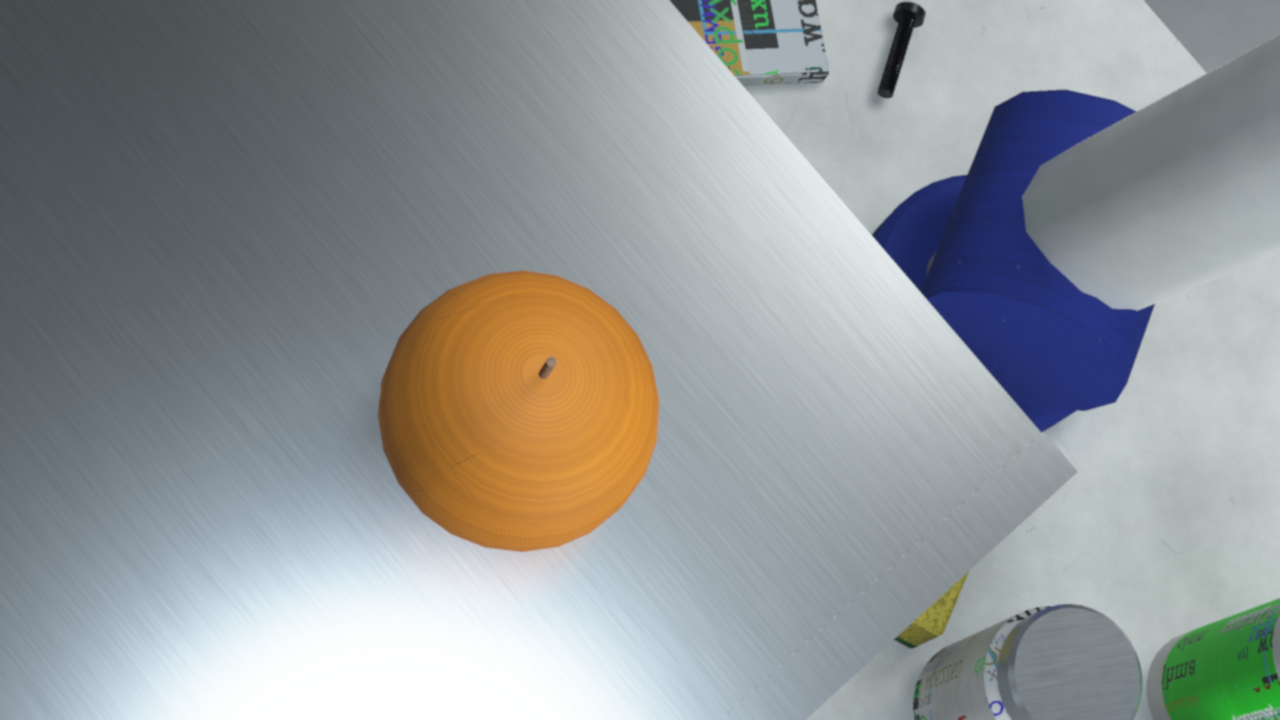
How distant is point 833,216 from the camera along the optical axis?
603 mm

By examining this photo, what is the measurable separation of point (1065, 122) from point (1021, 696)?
23.5cm

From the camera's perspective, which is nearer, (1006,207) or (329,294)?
(329,294)

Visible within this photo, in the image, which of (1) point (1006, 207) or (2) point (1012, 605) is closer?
(1) point (1006, 207)

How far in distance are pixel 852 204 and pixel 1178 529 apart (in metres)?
0.213

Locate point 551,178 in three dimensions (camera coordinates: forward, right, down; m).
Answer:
(0.586, -0.025, -0.051)

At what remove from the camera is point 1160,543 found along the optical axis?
961 millimetres

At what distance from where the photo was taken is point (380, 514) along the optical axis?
54.7 centimetres

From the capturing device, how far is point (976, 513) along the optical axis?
586 mm

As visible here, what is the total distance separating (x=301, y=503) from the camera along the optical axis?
543mm

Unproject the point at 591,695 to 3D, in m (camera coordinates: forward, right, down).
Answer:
(0.546, -0.013, 0.088)

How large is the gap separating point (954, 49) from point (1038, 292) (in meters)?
0.226

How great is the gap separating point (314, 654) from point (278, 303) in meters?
0.094

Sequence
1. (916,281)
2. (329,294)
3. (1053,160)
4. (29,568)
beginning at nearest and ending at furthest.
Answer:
(29,568), (329,294), (1053,160), (916,281)

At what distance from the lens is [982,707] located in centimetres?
83.3

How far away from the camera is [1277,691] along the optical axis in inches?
32.92

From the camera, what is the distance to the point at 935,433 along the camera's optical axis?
591mm
